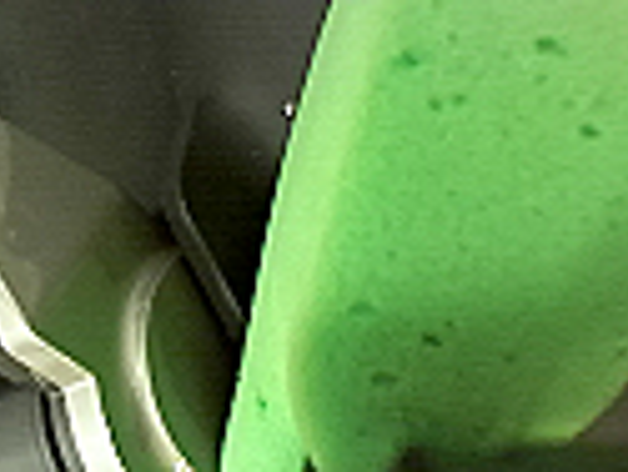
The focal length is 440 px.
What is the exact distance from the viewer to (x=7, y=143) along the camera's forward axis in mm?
151

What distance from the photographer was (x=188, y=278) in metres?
0.171

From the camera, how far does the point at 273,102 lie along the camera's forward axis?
0.195 metres

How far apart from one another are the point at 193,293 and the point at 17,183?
0.241 ft

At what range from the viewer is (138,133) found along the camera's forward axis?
0.248 meters

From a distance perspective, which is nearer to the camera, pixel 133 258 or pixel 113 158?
pixel 133 258

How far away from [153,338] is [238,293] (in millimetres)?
37

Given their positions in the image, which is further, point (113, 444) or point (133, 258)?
point (133, 258)

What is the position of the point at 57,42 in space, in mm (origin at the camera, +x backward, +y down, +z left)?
(-276, -128, 169)

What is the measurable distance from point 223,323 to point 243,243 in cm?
3.4

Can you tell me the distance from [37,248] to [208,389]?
76mm

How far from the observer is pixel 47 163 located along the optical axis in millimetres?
157

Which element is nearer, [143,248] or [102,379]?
[102,379]

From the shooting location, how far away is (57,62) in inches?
10.90

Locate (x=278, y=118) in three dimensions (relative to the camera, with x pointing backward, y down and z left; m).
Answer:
(-0.197, -0.053, 0.016)

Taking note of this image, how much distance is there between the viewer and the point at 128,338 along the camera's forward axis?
14.0 cm

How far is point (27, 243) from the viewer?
13.4cm

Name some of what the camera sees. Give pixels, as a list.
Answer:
- sponge (474, 228)
